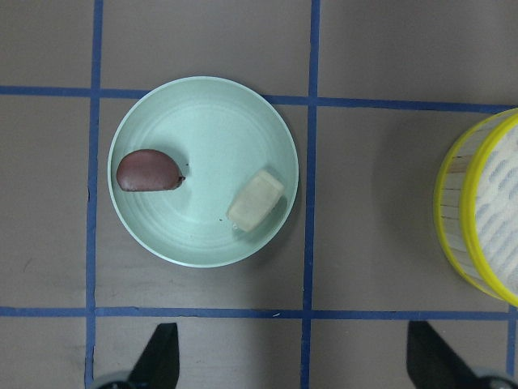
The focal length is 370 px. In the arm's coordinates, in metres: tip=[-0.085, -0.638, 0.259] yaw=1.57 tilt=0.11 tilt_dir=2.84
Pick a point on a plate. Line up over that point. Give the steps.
Plate: pixel (223, 134)
Where the gripper would land: (265, 246)
Offset right in the picture ~ -0.045 m
Offset up in the picture ~ 0.126 m
Picture right, in the arm's axes = (cos(yaw), sin(yaw)) = (cos(1.57), sin(1.57)) = (0.001, 1.000)
Picture up, in the arm's axes = (-sin(yaw), cos(yaw)) = (-1.000, 0.001)
Move = offset right * picture right + offset up * picture up = -0.045 * (0.001, 1.000) + 0.126 * (-1.000, 0.001) = (-0.126, -0.045) m
Target = tip + move = (-0.085, -0.638) + (-0.126, -0.045) = (-0.211, -0.683) m
Length of the move = sqrt((-0.126)**2 + (-0.045)**2) = 0.134 m
Already lined up (within 0.02 m)? 0.134 >= 0.02, so no
